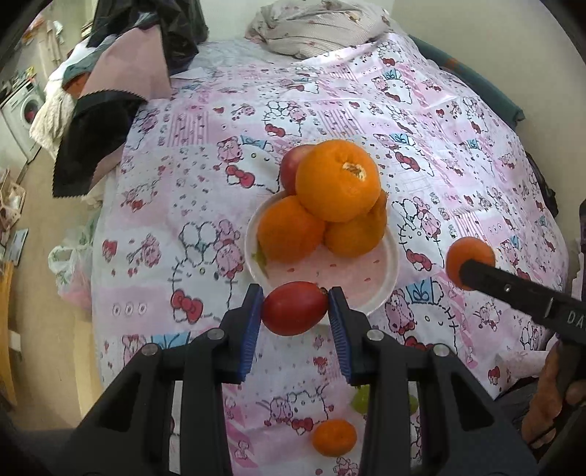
Figure out whether the pink cartoon-print cloth @ (421, 121) or the surface at (281, 175) is nearer the camera. The surface at (281, 175)
Kindly provide the distance between the red oval fruit @ (293, 308) and the red apple @ (289, 167). Roughly is fine. 19 cm
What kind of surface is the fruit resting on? It is resting on a surface covered with a pale pink and white cloth printed with cartoon characters and bows.
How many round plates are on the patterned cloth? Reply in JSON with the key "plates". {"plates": 1}
Given the surface at (308, 133) and the red oval fruit @ (293, 308), return the one farther from the camera. The surface at (308, 133)
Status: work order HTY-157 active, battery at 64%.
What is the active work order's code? HTY-157
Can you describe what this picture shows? A black gripper holds a red fruit above a dish with several other fruits, while more fruit and a second gripper are seen nearby.
